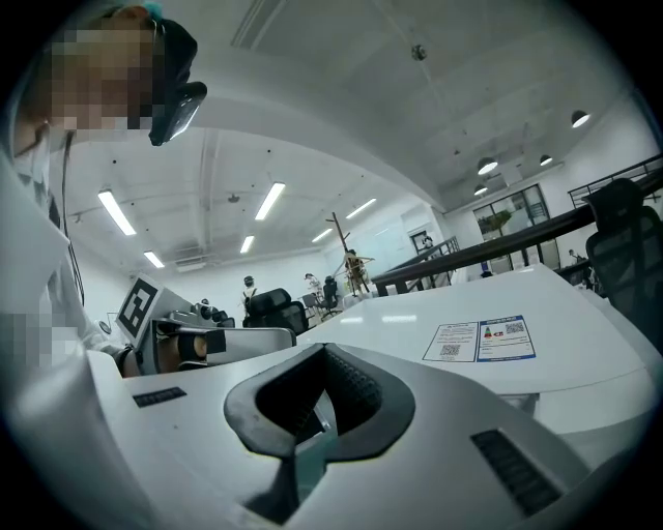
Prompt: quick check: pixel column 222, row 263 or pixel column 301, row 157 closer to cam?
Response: pixel column 301, row 157

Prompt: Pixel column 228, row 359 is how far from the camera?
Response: around 0.11 meters

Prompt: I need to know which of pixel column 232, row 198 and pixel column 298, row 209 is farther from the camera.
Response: pixel column 298, row 209

